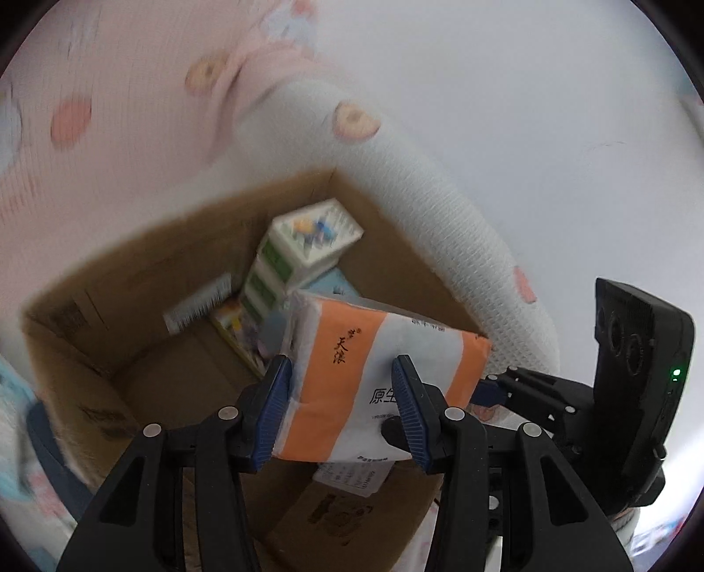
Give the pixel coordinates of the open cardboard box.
(145, 281)
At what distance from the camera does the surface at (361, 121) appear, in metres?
0.258 metres
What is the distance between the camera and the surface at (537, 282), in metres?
0.339 metres
